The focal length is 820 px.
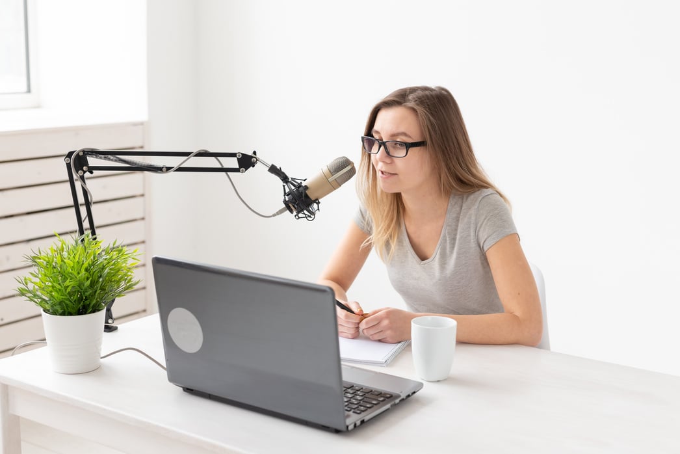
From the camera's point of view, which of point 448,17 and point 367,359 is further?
point 448,17

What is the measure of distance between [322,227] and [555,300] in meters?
1.07

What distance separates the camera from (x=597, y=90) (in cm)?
287

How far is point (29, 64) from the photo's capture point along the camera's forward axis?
145 inches

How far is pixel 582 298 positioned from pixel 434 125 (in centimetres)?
127

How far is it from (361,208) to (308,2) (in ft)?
4.96

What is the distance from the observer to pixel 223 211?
3.87 m

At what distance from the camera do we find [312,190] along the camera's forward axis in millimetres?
1635

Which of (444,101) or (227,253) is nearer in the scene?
(444,101)

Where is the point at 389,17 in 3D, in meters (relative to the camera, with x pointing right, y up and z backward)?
(0.20, 0.84, -3.26)

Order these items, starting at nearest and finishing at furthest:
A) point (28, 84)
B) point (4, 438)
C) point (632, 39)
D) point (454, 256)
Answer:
1. point (4, 438)
2. point (454, 256)
3. point (632, 39)
4. point (28, 84)

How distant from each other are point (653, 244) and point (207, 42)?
2.14 m

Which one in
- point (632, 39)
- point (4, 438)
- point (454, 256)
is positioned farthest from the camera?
point (632, 39)

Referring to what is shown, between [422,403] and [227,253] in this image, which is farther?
[227,253]

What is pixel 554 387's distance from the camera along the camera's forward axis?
4.99 ft

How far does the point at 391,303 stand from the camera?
11.4 ft

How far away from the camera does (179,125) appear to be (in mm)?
3748

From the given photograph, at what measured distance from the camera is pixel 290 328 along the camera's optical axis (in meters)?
1.31

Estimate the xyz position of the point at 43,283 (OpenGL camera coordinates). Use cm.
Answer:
(-56, -11, -154)

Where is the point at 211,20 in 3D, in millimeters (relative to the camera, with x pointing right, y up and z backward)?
(-587, 944, -3732)

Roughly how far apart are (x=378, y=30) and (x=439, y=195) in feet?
4.51

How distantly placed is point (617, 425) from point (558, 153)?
1762 mm

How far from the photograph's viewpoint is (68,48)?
12.0ft
